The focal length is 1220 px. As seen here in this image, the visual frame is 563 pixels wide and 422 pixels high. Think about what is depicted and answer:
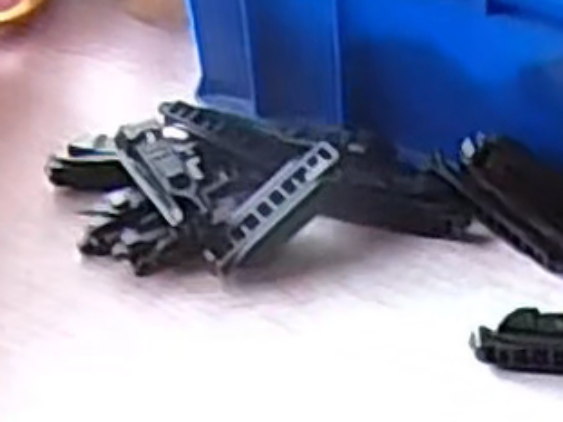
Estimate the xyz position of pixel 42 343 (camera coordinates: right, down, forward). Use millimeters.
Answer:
(-104, 58, 532)

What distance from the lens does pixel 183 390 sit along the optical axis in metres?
0.52

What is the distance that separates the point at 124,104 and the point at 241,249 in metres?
0.15

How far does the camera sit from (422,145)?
58.2cm

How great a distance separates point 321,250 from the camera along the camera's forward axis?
564 mm

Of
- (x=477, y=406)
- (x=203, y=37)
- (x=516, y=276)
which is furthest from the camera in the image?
(x=203, y=37)

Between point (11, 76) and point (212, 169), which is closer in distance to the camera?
point (212, 169)

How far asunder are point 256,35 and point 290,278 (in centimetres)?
12.4

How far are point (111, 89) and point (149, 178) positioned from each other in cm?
13.3

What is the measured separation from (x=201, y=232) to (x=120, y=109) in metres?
0.13

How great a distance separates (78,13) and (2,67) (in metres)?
0.06

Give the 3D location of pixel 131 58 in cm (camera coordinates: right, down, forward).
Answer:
(-8.6, -8.7, 69.9)

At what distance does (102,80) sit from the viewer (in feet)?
2.23

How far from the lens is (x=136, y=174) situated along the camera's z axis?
56.6cm

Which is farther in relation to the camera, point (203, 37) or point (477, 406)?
point (203, 37)

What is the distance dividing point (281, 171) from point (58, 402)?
144 mm

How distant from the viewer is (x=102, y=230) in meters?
0.56

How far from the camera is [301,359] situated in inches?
20.71

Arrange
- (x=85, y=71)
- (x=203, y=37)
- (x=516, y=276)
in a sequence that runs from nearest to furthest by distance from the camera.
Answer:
(x=516, y=276) < (x=203, y=37) < (x=85, y=71)

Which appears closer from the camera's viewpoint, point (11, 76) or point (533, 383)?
point (533, 383)

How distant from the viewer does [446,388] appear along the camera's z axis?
1.650 feet

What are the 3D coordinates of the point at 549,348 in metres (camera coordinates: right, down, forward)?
(0.111, 0.057, 0.499)

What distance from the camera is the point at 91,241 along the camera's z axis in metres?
0.56
